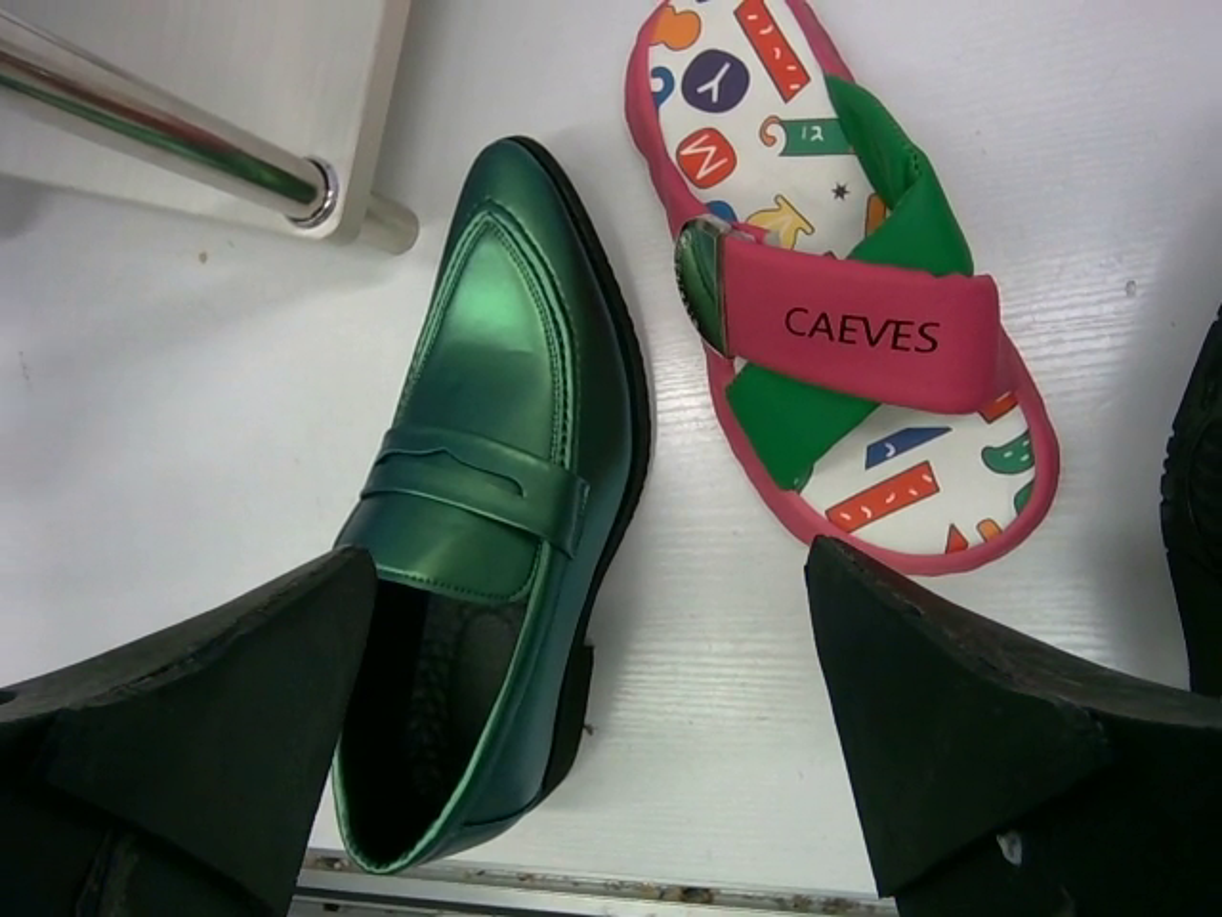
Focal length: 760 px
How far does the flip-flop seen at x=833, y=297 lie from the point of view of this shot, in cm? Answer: approximately 22.9 cm
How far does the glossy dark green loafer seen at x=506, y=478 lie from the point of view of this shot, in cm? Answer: approximately 29.1 cm
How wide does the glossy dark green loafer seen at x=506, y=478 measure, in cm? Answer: approximately 10.7 cm
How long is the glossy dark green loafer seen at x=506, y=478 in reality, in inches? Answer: approximately 10.7 in
